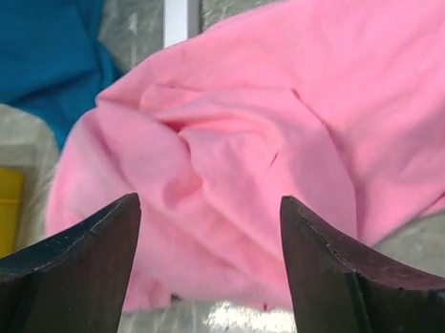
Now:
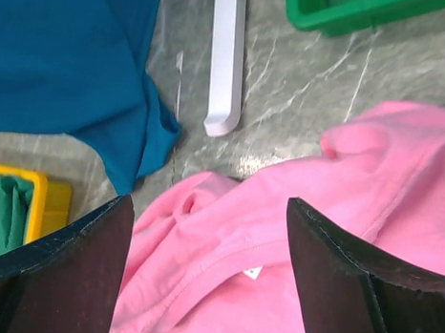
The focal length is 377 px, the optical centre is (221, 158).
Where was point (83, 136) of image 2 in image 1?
[29, 107]
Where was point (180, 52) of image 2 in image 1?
[134, 14]
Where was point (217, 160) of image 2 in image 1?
hidden
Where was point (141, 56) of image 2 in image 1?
[92, 23]
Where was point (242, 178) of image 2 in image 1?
hidden
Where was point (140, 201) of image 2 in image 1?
hidden
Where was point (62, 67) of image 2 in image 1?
out of view
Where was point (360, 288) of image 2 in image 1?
on the gripper
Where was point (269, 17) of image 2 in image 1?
out of view
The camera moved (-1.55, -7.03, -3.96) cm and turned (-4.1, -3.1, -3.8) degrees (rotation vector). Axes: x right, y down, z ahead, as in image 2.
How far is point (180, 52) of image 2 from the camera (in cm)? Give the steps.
Same point in image 1: (134, 14)
Lens distortion: small
With the camera's turn undone = (134, 14) rotated by (4.1, 3.1, 3.8) degrees = (164, -21)
Parallax in y = -21 - 52 = -73 px
Pixels from centre = -21 - 158 = -179 px
Depth = (focal length * move down - pixels from centre * move ahead) / parallax = (377 * (-7.03) - (-179) * (-3.96)) / (-73) = (-2650.31 - 708.84) / (-73) = -3359.15 / (-73) = 46.0 cm
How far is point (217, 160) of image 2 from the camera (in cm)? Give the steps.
Same point in image 1: hidden, so can't triangulate
Depth: about 40.9 cm
